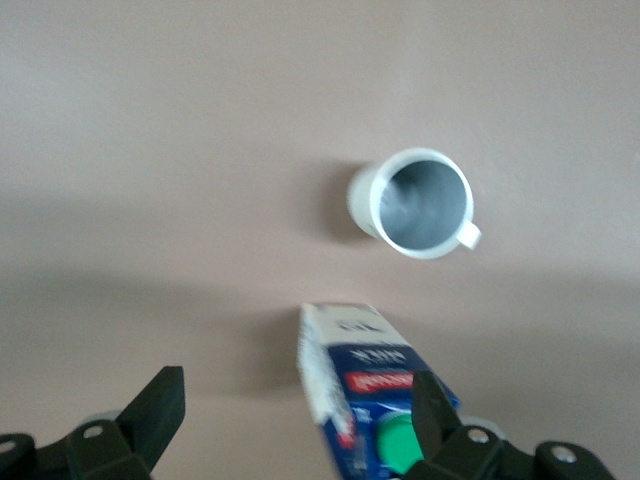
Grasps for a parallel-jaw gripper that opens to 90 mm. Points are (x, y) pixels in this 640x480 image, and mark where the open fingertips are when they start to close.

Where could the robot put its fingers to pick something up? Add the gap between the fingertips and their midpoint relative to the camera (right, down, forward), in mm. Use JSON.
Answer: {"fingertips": [[403, 149], [403, 257]], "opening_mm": 90, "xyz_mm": [68, -34, 327]}

